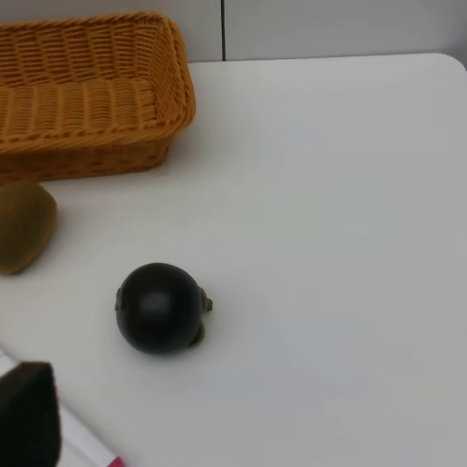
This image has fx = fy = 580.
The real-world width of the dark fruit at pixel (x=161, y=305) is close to 2.8 in.
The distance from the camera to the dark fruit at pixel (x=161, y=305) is 15.2 in.
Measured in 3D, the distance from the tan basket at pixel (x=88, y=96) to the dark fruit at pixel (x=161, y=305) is 12.2 in.
